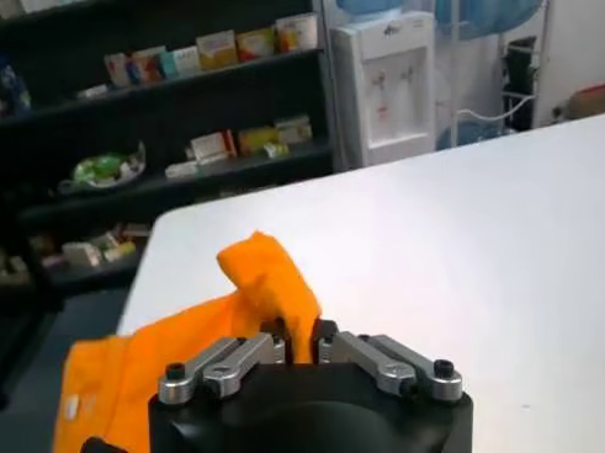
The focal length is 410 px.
Between the surface at 179,259 and the surface at 415,164, the nearer to the camera turns out to be the surface at 179,259.
The direct distance between the surface at 415,164 and the surface at 20,211 works out to 169.7 cm.
The surface at 418,19 is farther from the camera than the surface at 364,319 by 102.2 cm.
The camera sees the surface at 163,92 at a depth of 168.3 cm.
The estimated depth of the surface at 20,211 from the camera is 162.5 cm.
